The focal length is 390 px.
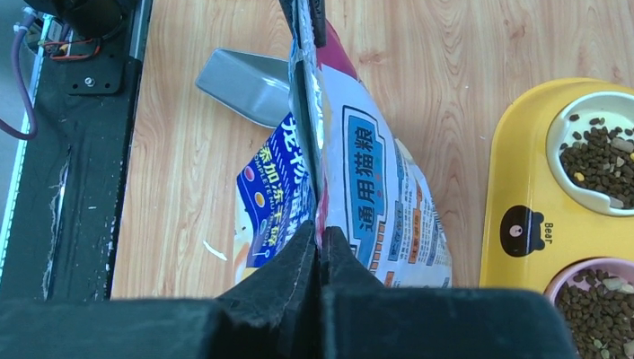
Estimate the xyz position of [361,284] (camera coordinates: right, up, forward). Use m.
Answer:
(0.010, -0.024, 0.086)

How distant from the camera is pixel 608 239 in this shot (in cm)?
35.1

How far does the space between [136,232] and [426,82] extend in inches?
14.78

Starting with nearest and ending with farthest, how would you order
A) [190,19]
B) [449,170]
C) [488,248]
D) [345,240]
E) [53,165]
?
[345,240] < [488,248] < [449,170] < [53,165] < [190,19]

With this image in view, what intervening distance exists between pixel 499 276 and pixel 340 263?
33.4 cm

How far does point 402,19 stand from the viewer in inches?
18.78

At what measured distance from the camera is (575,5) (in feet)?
1.515

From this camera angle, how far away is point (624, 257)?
1.136 ft

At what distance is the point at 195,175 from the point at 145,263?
0.110 m

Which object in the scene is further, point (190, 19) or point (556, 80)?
point (190, 19)

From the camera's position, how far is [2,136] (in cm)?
48.1

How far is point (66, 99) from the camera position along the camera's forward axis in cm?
48.5

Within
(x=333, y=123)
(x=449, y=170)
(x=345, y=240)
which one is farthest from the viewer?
(x=449, y=170)

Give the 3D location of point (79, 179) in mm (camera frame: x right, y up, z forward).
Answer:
(-275, 0, 460)

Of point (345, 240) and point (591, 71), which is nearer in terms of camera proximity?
point (345, 240)

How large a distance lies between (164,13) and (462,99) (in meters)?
0.391

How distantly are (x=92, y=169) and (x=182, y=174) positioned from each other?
10.8 centimetres

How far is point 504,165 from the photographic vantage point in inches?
16.04

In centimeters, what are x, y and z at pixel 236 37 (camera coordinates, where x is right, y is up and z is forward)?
(-10.0, 17.8, 49.0)

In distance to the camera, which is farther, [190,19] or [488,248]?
[190,19]

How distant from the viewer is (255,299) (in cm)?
8.0

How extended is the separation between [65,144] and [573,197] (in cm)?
56.3

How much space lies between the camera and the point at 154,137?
0.466m
